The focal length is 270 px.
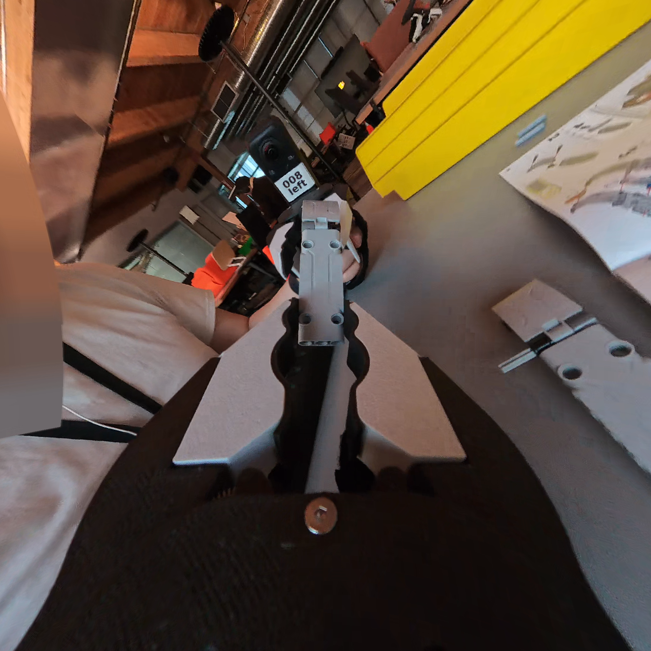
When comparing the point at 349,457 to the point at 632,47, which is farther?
the point at 632,47

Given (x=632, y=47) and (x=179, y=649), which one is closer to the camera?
(x=179, y=649)

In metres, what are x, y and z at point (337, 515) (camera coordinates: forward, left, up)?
(0.051, -0.002, -0.035)

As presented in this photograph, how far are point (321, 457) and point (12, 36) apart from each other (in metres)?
3.917

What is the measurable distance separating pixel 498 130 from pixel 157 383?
0.483 m

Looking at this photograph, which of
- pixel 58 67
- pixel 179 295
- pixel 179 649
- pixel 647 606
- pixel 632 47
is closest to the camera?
pixel 179 649

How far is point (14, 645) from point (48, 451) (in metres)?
0.122

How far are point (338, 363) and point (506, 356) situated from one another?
6.00 inches

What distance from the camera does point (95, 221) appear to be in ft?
15.602

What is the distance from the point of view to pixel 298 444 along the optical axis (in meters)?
0.219

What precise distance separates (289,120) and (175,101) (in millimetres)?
4211

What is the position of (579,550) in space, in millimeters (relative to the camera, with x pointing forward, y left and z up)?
(91, -85, -75)

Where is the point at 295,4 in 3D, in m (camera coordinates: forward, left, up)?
(4.726, 0.513, 5.553)

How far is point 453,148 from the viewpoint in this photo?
336 millimetres

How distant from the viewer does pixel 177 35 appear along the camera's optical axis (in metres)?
4.106

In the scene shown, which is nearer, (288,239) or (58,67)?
(288,239)

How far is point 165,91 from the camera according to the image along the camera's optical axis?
4.559 metres

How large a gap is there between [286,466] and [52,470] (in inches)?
7.74

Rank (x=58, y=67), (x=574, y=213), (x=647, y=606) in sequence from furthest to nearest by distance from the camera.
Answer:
(x=58, y=67) > (x=574, y=213) > (x=647, y=606)

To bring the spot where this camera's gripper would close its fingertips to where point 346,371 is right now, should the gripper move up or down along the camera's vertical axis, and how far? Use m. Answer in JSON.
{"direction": "down", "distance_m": 0.056}

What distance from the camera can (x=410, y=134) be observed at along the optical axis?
331mm

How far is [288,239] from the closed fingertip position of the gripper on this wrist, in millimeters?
130

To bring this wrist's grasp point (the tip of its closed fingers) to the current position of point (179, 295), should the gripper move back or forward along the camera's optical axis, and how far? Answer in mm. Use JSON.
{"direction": "forward", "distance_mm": 261}

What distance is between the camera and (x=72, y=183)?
10.817 feet

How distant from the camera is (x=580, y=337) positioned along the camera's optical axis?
0.106 metres

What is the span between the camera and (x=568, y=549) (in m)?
0.049

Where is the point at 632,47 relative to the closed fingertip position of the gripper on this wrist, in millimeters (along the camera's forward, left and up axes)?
(74, -257, 218)
